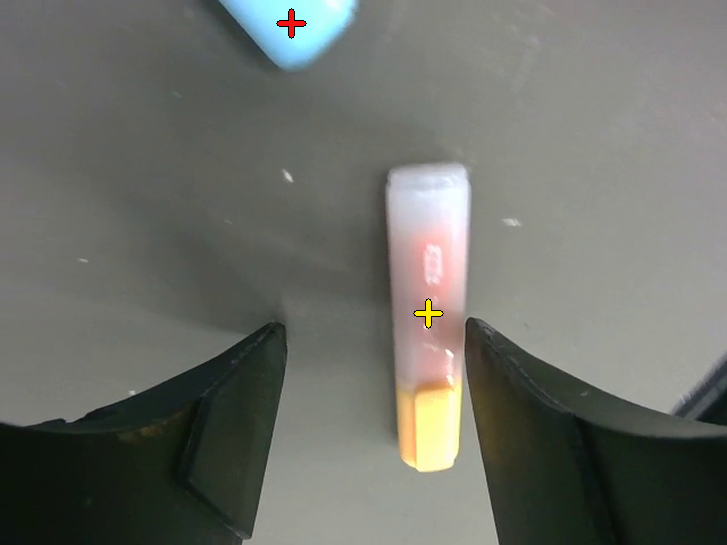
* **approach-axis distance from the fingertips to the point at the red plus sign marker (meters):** 0.017
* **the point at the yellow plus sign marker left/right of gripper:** right
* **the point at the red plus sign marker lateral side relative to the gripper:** left
